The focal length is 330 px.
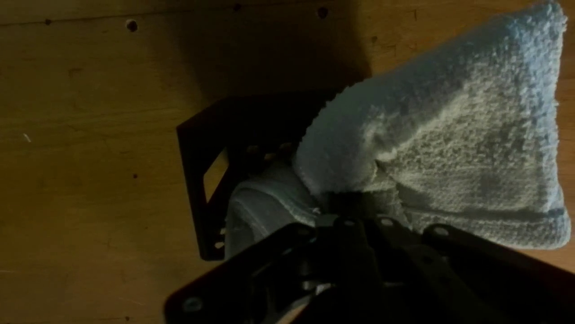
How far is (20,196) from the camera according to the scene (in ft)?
1.056

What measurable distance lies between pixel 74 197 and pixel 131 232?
0.064 metres

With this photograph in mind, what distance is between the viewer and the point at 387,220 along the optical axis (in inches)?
5.08

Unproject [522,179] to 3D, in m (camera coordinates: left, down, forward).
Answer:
(-0.108, 0.007, 0.152)

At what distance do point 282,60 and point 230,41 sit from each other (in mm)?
46

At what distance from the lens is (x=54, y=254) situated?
0.343 meters

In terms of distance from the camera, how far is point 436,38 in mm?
274

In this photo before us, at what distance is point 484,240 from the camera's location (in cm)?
11.5

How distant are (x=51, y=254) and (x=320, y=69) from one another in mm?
330

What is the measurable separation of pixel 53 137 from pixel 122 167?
65mm

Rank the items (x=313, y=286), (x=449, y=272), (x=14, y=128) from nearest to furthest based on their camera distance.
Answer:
(x=449, y=272)
(x=313, y=286)
(x=14, y=128)

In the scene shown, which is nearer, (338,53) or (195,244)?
(338,53)

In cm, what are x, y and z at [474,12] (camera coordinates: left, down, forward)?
(-15.0, -12.3, 26.8)

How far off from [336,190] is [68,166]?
27.6cm

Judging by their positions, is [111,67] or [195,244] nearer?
[111,67]

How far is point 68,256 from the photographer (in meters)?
0.343

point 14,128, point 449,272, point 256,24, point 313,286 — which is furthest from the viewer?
point 14,128

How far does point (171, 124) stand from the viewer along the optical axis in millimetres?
299

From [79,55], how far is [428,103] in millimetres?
284

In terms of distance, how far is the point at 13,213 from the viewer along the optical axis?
328 mm

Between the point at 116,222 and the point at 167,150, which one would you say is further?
the point at 116,222

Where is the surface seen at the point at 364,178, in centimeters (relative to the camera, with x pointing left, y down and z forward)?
(-3.6, 0.7, 15.8)

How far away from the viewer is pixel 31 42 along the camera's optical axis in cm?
27.8
